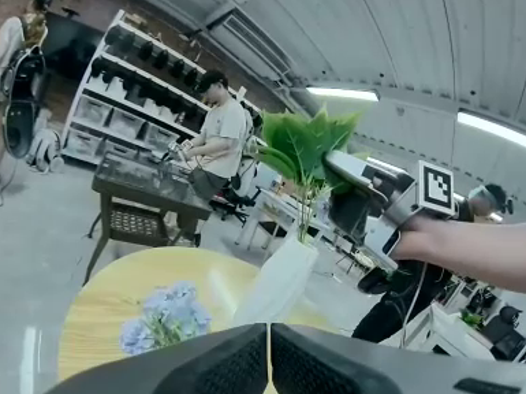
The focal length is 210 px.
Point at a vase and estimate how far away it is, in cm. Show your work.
Position in the image: (286, 281)
Endpoints: (257, 276), (298, 300)
Span in the image = √((298 − 257)² + (300 − 276)²) = 48 px
True span ≈ 6.5 cm
Distance from the camera = focal length × true span / span in the image = 210 × 6.5 / 48 = 28.4 cm
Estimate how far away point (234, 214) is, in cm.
358.1
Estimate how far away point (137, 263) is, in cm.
37.7
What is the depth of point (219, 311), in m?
0.389
